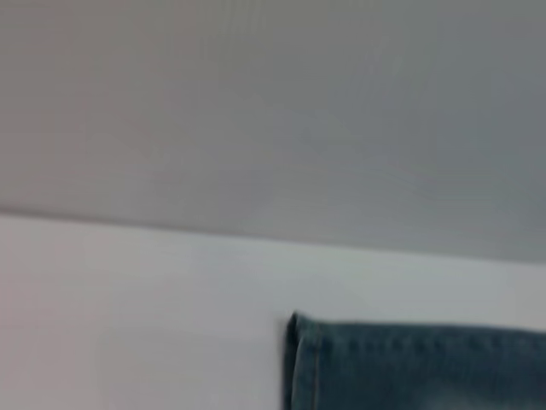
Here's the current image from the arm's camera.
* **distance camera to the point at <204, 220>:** 43.2 cm
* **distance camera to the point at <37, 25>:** 30.1 cm
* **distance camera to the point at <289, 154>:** 38.8 cm
